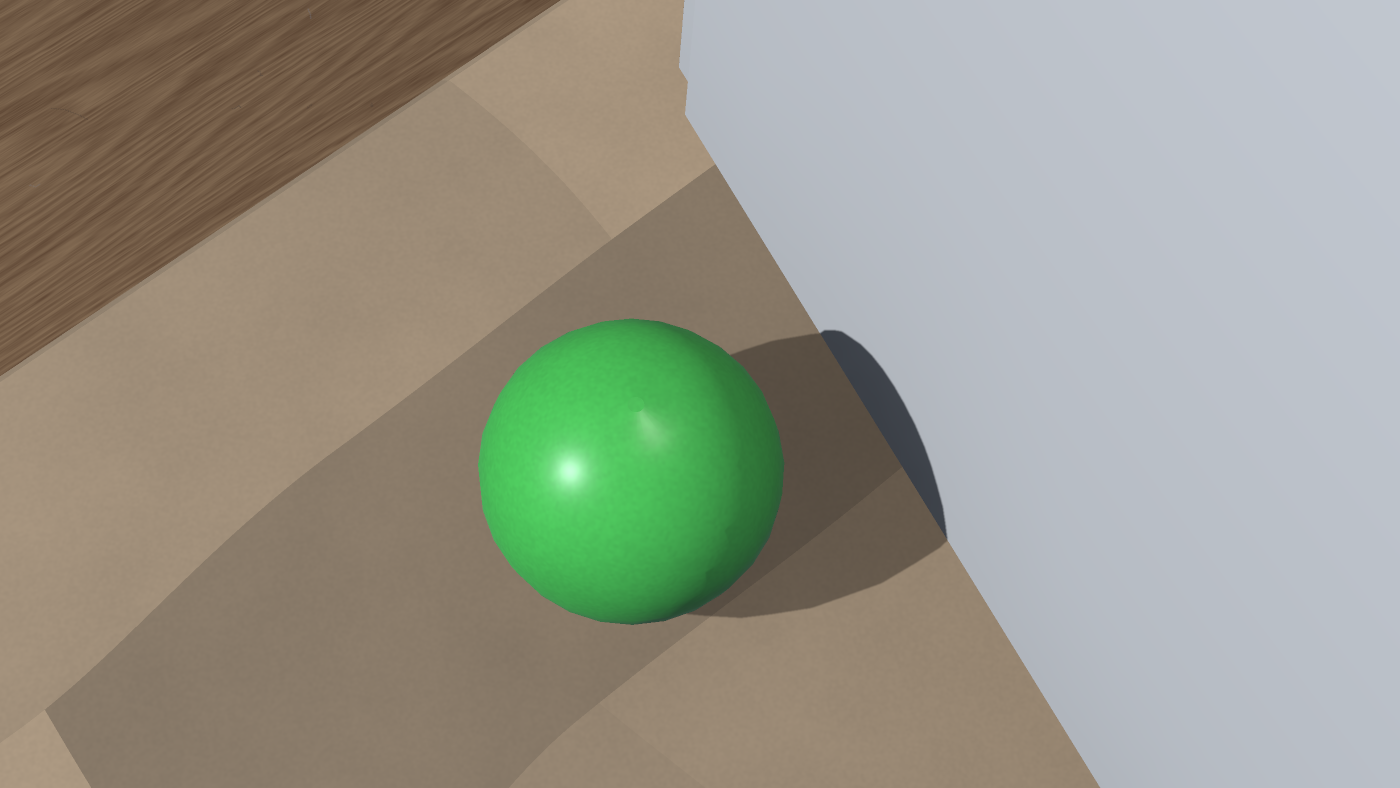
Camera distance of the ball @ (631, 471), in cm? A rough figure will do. about 27 cm
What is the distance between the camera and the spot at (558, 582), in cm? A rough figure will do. about 28 cm
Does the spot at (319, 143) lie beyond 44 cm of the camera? yes
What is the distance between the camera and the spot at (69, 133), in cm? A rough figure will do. about 107 cm
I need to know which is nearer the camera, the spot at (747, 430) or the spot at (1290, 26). the spot at (1290, 26)
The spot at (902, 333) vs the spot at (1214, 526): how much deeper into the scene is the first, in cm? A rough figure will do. about 6 cm
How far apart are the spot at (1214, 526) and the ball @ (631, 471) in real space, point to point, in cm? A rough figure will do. about 8 cm
